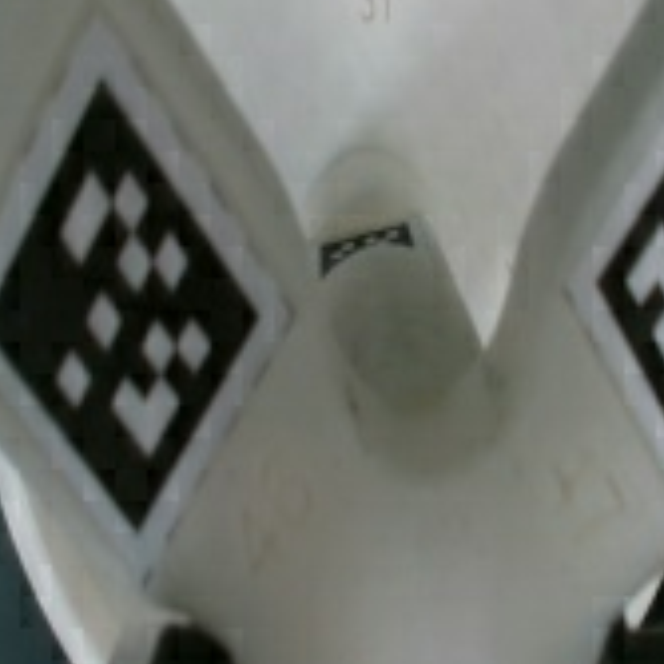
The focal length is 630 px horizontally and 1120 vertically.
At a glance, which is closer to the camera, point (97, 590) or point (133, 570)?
point (133, 570)

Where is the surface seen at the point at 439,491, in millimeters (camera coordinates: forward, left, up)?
(67, -12, -10)

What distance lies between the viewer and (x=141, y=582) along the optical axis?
6.8 centimetres

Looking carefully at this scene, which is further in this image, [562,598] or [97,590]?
[97,590]

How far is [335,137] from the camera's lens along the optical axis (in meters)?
0.17

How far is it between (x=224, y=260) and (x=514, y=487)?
33mm

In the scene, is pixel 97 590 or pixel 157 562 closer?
pixel 157 562

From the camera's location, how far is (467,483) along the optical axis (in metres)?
0.07

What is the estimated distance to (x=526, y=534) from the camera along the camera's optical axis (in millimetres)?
67

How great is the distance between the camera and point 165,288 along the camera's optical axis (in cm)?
6.1

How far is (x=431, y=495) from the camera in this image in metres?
0.07

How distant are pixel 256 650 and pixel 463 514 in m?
0.03

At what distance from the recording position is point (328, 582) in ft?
0.23

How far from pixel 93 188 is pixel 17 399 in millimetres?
15

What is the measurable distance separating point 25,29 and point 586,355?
54mm

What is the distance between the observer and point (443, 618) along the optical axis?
70 mm

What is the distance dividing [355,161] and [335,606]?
4.20 inches

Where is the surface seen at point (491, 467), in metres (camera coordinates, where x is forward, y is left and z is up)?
(0.066, -0.017, -0.008)

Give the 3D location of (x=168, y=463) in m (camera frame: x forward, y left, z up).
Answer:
(0.065, 0.016, -0.007)

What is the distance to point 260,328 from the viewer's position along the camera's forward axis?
0.204ft

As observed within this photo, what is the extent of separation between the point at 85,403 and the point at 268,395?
0.02m
